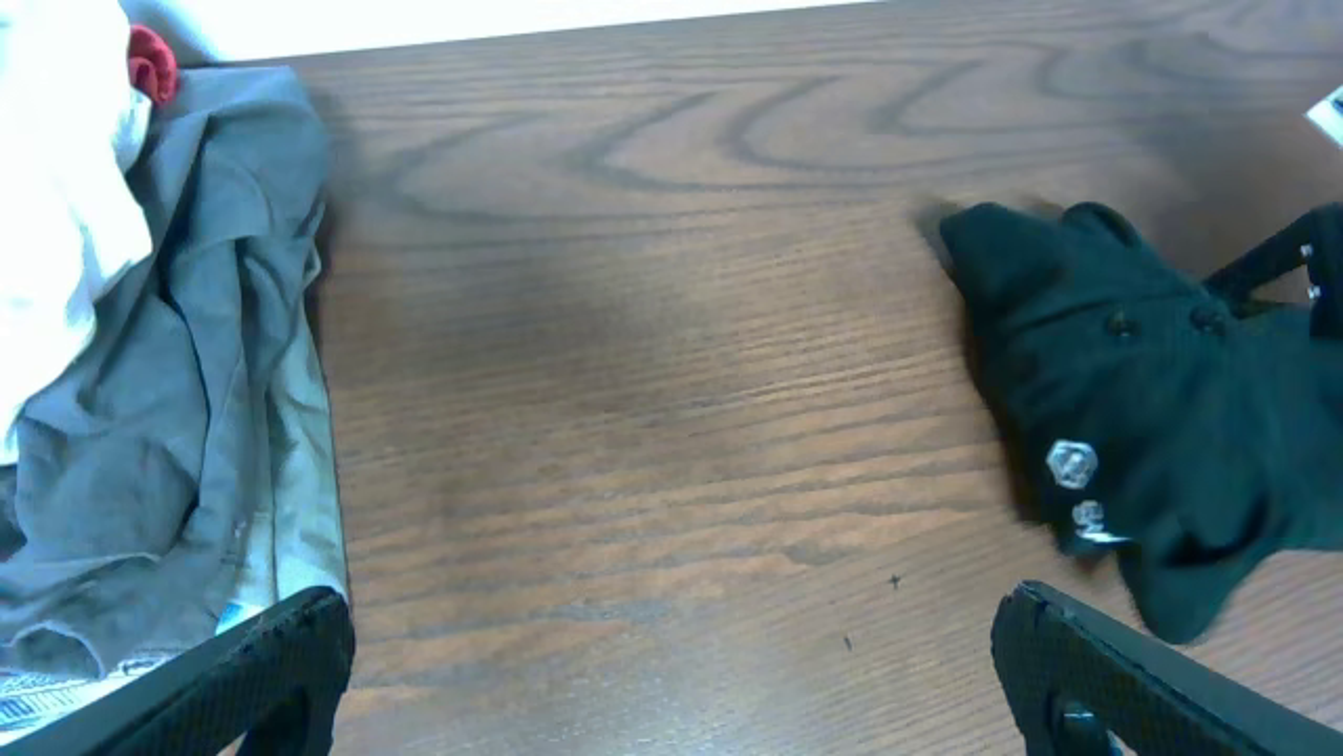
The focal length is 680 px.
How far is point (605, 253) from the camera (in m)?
0.372
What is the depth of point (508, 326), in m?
0.348
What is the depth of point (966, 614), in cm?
32.9
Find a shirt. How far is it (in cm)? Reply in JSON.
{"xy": [1155, 421], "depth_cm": 29.1}
